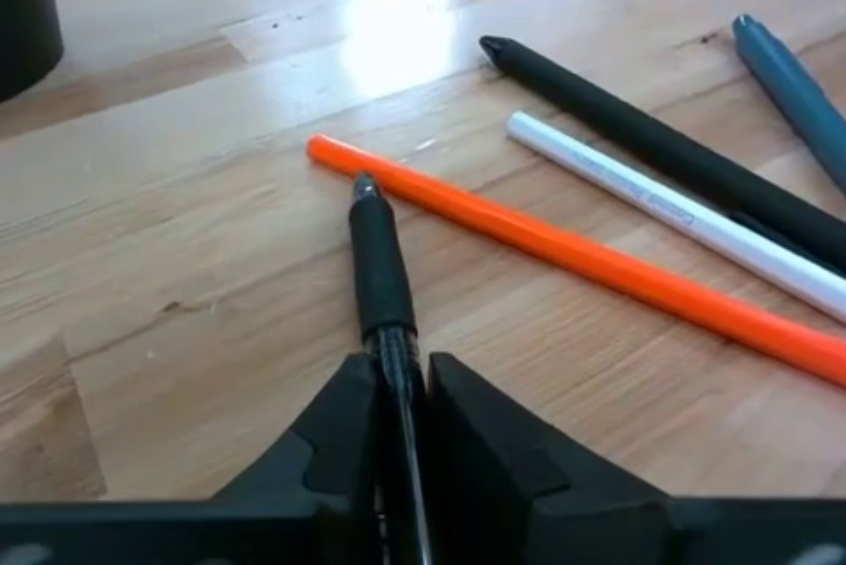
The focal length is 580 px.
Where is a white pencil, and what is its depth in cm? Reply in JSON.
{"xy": [664, 207], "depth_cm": 13.1}
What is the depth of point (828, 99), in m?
0.160
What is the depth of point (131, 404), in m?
0.106
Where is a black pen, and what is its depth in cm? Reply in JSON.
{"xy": [377, 277], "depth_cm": 11.7}
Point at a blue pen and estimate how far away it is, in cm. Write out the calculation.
Position in the image: (825, 117)
Endpoints: (810, 149), (845, 122)
Size in pixels = √((845 - 810)² + (149 - 122)²) = 44 px
True size ≈ 1.1 cm
Depth = focal length × true size / size in pixels = 580 × 1.1 / 44 = 14.5 cm
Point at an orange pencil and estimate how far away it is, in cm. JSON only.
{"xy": [608, 269], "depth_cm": 11.8}
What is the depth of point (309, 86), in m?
0.176
